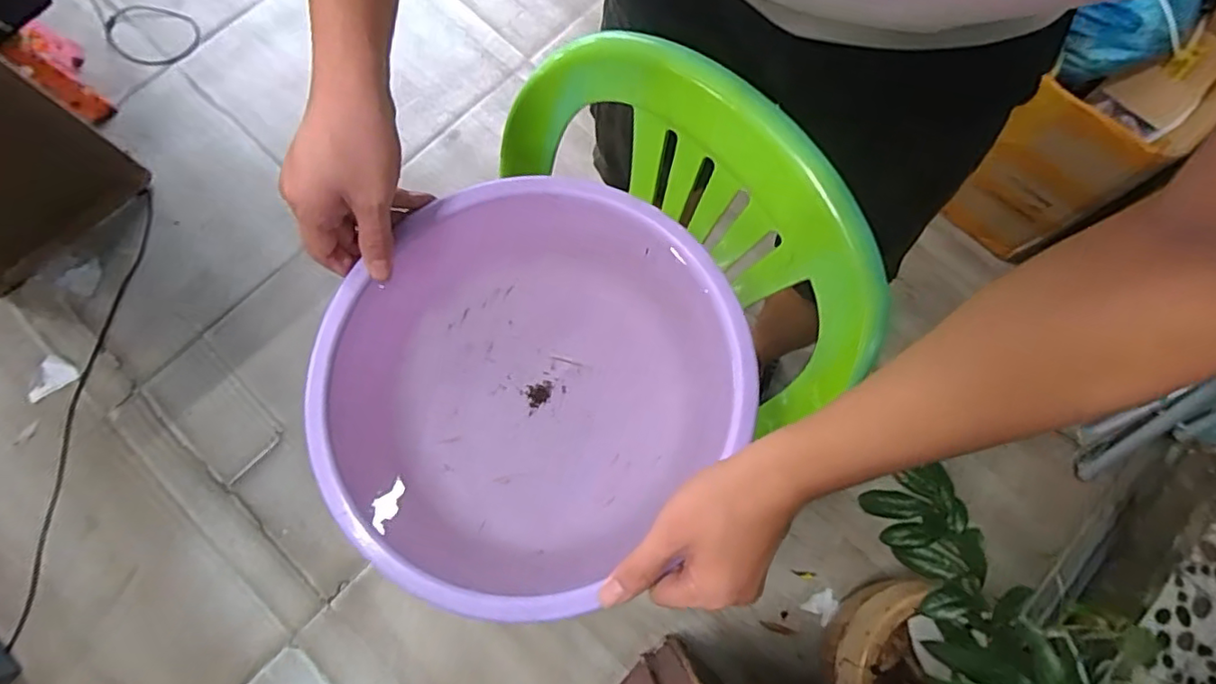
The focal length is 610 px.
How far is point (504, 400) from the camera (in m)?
0.435
